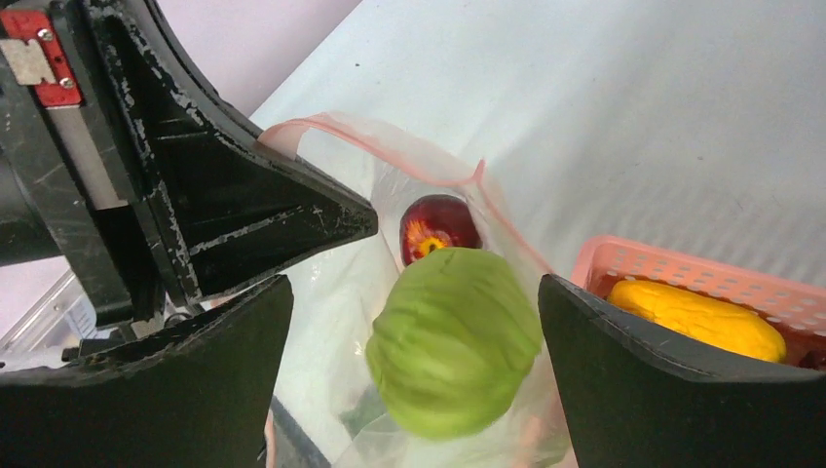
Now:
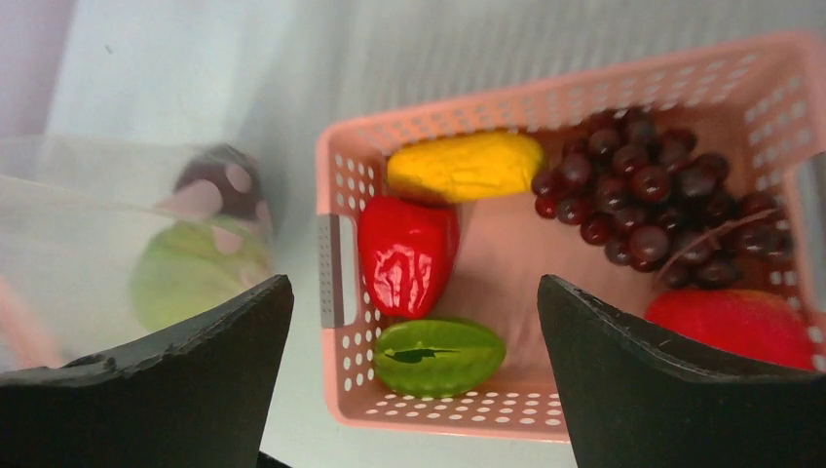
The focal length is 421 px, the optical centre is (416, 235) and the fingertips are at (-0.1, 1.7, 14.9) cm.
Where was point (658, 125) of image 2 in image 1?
out of view
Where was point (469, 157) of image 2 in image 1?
[714, 320]
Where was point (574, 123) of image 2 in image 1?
[818, 333]
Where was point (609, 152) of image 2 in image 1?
out of view
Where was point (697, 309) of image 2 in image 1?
out of view
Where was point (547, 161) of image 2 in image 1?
[787, 357]
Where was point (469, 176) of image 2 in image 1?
[706, 336]
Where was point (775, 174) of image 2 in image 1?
out of view
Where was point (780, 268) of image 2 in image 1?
out of view
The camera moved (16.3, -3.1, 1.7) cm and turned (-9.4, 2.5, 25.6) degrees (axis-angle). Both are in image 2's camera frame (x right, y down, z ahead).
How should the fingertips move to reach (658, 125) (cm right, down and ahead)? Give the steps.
Same point in image 1: out of view, so can't triangulate
Depth ≈ 29.2 cm
Right of the camera ≈ 17.0 cm
Down from the camera ≈ -7.8 cm
From the fingertips = (right, down, depth) - fingertips = (17.0, -7.8, 29.2) - (-0.1, 1.7, 14.9) = (17.1, -9.5, 14.3) cm
Between the fingers? no
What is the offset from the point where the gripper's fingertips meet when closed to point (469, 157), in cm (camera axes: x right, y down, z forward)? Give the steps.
Same point in image 1: (714, 320)
Lens distortion: small
With the camera's turn undone = (714, 320) rotated by (9.4, -2.5, -25.6) degrees = (682, 122)
Disparity in x = 682 - 469 = 213 px
Pixels from centre = 682 - 416 = 266 px
Depth = (focal length · move right - pixels from centre · move ahead) / disparity = (421 · 16.3 - 266 · 1.7) / 213 = (6862.3 - 452.2) / 213 = 6410.1 / 213 = 30.1 cm
Right of the camera = (x - centre x) · depth / focal length = (469 - 416) · 30.1 / 421 = 3.8 cm
Down from the camera = (y - centre y) · depth / focal length = (157 - 235) · 30.1 / 421 = -5.6 cm
From the fingertips = (right, down, depth) - fingertips = (3.8, -5.6, 30.1) - (-0.1, 1.7, 14.9) = (3.9, -7.3, 15.2) cm
Between the fingers? no
